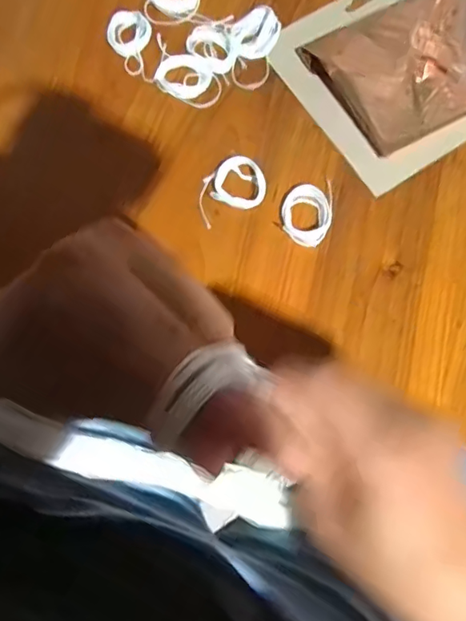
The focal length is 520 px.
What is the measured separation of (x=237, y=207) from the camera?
0.387 m

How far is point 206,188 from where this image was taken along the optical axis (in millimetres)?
389

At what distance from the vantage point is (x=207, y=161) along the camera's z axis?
0.394 m

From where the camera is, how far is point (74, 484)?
1.394 feet

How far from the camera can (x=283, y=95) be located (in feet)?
1.349

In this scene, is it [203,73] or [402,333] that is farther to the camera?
[203,73]

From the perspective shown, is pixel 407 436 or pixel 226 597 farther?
pixel 226 597

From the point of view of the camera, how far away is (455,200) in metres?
0.388

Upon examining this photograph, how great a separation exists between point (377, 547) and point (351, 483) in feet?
0.081

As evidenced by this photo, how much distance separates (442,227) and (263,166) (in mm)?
140

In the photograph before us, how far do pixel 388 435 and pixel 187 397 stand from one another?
9.9cm

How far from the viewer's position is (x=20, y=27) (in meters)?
0.413

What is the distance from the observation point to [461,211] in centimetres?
38.6

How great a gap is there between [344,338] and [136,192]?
0.188m

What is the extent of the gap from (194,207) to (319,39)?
6.93 inches

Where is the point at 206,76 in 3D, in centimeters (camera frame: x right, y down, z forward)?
(-2.1, -18.7, 41.0)

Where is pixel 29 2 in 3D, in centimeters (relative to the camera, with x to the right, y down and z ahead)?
(-16.8, -25.4, 41.8)

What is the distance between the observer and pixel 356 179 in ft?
1.297

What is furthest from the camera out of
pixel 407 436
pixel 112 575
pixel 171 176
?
pixel 171 176

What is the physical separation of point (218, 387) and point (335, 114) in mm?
324

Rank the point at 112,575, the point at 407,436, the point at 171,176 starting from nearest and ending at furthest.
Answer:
the point at 407,436 → the point at 112,575 → the point at 171,176

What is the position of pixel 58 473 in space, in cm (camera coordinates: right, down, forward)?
(-14.1, 13.1, 42.4)

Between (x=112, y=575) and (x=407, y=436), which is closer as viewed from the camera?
(x=407, y=436)
